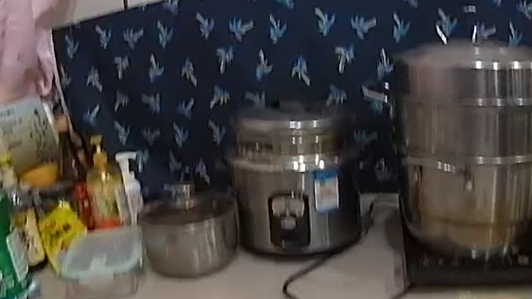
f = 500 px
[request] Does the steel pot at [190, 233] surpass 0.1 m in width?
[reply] yes
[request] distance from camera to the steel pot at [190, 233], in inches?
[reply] Around 33.9 in.
